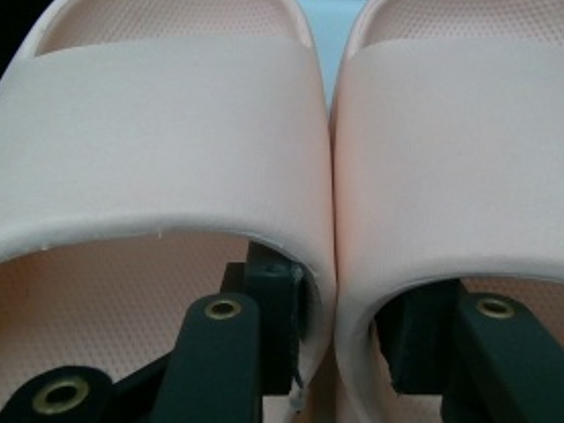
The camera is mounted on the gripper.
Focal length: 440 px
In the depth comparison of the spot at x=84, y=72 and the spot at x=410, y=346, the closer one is the spot at x=410, y=346.
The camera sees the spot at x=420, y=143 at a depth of 3.9 inches.
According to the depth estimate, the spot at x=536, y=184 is 3.4 inches from the camera.
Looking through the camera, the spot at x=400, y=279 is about 3.2 inches away.
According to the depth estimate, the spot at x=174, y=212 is 3.3 inches from the camera.
